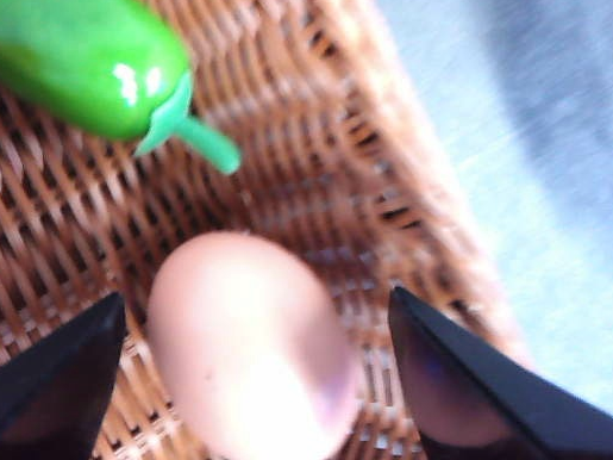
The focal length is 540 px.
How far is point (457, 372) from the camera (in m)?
0.091
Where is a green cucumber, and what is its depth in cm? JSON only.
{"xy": [25, 19], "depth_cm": 10.7}
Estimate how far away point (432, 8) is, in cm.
20.4
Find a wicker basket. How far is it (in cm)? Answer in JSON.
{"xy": [345, 67], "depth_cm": 11.5}
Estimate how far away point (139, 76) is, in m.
0.112
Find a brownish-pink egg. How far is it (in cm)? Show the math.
Location: (250, 347)
Endpoints: (173, 398), (332, 307)
Apparent span = sqrt((332 - 173)^2 + (398 - 307)^2) = 183 px
True span ≈ 4.0 cm
Depth = focal length * true span / apparent span = 540 * 4.0 / 183 = 11.8 cm
